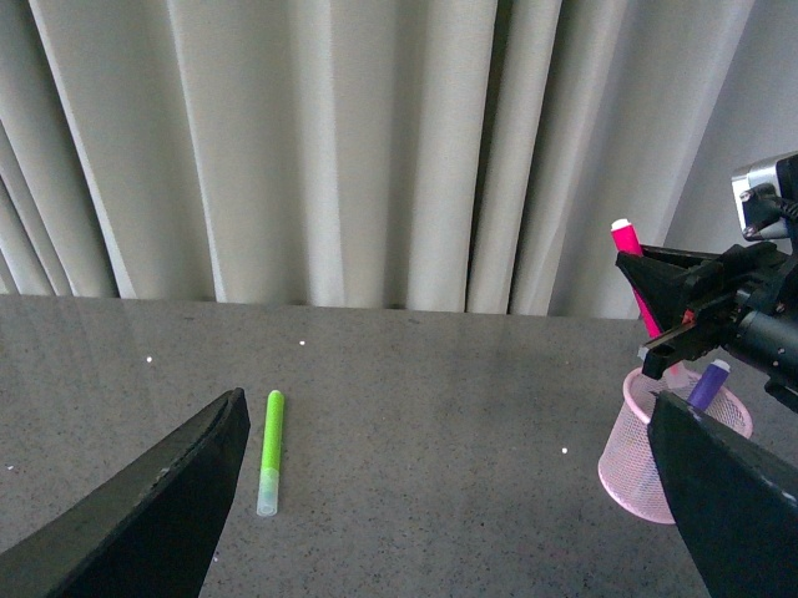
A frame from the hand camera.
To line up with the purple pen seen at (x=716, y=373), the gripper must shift right.
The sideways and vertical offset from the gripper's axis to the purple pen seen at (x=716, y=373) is 24.0 cm right and 16.9 cm down.
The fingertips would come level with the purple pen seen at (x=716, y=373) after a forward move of 23.0 cm.
